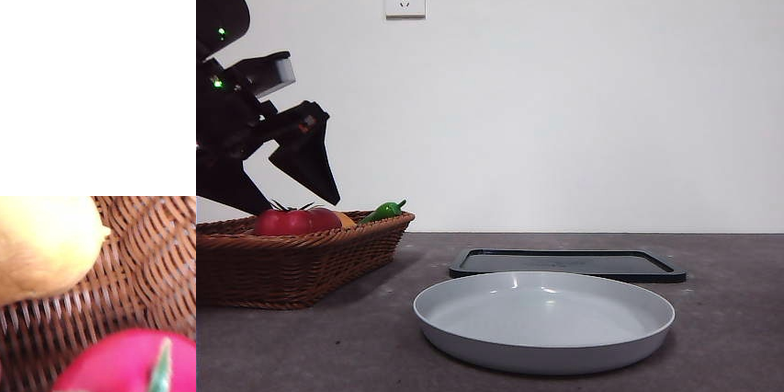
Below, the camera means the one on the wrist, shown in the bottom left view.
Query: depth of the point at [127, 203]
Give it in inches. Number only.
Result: 8.4
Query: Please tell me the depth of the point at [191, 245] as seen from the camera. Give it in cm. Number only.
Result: 17.9
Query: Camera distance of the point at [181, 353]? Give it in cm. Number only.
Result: 13.7
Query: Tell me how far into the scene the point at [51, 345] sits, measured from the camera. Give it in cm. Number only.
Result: 20.0
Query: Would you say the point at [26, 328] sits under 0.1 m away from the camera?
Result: no
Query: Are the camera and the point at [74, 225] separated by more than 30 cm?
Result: no
